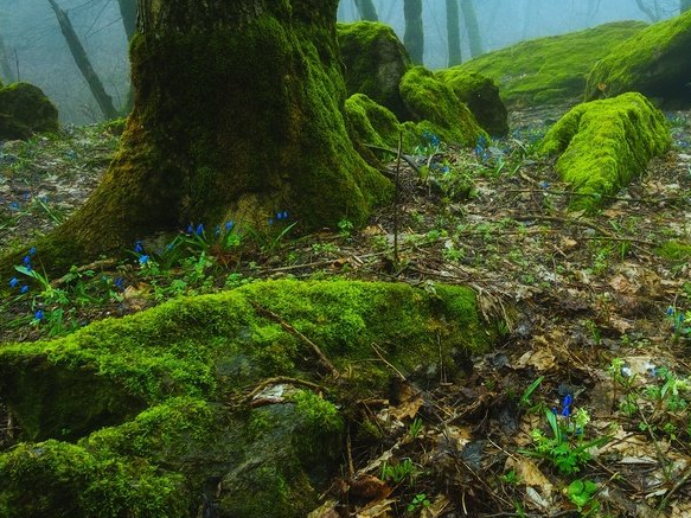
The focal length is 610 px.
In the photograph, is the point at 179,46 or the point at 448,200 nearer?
the point at 179,46

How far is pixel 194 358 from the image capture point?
2.46m

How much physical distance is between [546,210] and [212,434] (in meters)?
3.32

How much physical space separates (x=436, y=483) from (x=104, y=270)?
7.92 ft

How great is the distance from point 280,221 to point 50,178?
4.94 metres

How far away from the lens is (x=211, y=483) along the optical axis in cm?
213

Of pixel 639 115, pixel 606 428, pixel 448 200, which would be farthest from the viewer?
pixel 639 115

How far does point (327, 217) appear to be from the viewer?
4084mm

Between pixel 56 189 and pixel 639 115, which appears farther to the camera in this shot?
pixel 56 189

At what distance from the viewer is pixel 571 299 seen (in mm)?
3276

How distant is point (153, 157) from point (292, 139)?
2.60 ft

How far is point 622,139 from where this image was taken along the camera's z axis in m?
5.50

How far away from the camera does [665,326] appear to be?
10.1 ft

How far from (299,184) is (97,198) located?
1179 millimetres

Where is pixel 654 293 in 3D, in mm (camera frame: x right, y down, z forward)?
(1845, 222, 3360)

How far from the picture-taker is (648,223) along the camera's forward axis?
444 cm

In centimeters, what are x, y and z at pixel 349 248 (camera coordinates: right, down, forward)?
(6, -8, 382)

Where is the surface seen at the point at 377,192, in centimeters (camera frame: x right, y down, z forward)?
(26, -50, 452)

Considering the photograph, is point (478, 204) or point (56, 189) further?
point (56, 189)

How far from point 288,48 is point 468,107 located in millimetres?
5548

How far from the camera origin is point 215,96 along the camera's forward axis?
3803 mm

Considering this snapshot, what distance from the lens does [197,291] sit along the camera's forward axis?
11.1 ft

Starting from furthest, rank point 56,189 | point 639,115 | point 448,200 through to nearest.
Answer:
point 56,189, point 639,115, point 448,200
